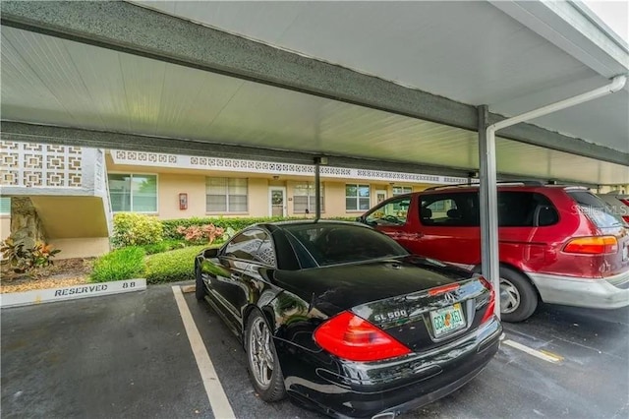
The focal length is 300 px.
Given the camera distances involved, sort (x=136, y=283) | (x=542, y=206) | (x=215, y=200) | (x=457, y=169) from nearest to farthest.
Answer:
1. (x=542, y=206)
2. (x=136, y=283)
3. (x=457, y=169)
4. (x=215, y=200)

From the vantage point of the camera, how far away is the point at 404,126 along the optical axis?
5320 millimetres

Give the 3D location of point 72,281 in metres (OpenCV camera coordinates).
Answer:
(-5.09, 1.52, 6.32)

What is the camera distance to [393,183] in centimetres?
1772

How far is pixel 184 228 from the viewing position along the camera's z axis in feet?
38.6

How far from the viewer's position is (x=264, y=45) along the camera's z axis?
2.67 meters

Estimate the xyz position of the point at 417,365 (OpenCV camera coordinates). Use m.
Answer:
(0.65, 0.98, 1.90)

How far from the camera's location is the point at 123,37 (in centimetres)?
209

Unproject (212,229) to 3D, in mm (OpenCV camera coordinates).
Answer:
(-4030, 798, 11922)

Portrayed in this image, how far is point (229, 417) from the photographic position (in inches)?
90.5

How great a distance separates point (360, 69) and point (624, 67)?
8.21ft

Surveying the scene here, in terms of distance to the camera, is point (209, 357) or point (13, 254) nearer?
point (209, 357)

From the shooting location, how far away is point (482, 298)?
2.41 metres

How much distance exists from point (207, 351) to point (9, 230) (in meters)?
8.90

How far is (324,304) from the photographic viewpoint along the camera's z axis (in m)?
2.01

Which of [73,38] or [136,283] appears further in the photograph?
[136,283]

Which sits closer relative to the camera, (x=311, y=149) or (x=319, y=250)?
(x=319, y=250)

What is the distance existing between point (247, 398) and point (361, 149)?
19.0 ft

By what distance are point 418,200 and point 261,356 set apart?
3.78m

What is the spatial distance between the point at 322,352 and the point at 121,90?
381 centimetres

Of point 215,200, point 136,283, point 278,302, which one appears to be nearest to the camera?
point 278,302

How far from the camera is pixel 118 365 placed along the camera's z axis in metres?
3.10

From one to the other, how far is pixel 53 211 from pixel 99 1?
311 inches
